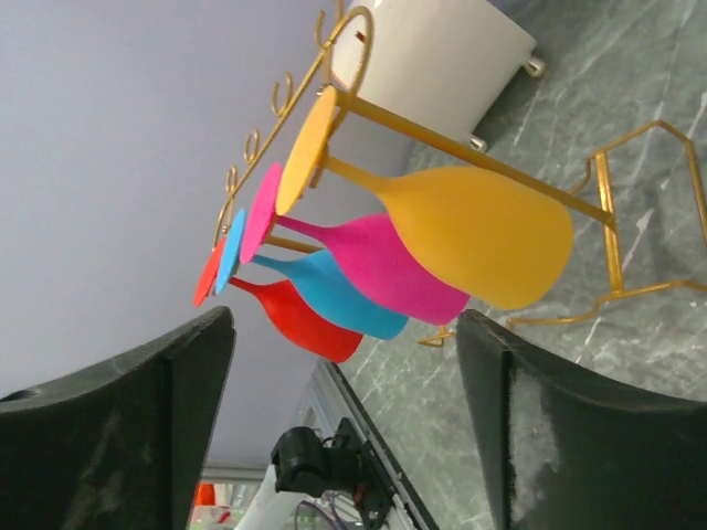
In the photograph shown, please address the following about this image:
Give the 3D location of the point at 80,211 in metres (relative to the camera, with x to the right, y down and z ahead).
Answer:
(-0.459, -0.082, 0.701)

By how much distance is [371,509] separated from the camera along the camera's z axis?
63.3 cm

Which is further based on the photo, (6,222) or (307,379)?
(307,379)

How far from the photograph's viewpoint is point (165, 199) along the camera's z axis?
0.74 meters

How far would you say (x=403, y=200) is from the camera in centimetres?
25.3

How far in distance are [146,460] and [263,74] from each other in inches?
29.87

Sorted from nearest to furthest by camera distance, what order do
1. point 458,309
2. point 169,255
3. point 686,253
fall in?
point 458,309, point 686,253, point 169,255

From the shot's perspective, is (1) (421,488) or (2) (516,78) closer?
(1) (421,488)

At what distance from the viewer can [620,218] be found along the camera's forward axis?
43.0 centimetres

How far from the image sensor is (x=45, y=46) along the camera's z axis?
622 mm

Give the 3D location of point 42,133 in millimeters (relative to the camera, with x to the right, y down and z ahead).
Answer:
(-484, -195, 650)

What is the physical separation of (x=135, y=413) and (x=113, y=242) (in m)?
0.75

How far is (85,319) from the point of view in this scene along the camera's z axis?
2.466 feet

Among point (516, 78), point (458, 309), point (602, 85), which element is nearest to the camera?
point (458, 309)

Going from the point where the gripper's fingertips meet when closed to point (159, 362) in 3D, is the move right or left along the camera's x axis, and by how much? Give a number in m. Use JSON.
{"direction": "left", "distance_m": 0.042}

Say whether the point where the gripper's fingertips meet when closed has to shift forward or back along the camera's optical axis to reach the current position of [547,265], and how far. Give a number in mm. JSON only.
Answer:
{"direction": "forward", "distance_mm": 113}

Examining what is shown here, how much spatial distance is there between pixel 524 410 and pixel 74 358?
0.88 metres

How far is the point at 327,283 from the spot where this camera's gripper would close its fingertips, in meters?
0.24

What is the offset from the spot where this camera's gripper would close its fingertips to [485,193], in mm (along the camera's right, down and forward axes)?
(77, -58, 110)

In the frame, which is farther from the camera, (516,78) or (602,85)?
(516,78)

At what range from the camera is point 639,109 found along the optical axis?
44.3 centimetres

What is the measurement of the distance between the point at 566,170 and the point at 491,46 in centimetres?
17.1

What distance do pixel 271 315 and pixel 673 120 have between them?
1.430 ft

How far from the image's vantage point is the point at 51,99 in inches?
25.30

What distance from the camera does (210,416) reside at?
0.13m

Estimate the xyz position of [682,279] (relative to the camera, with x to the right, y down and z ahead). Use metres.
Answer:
(0.273, 0.015, 0.366)

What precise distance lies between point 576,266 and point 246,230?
34.2 centimetres
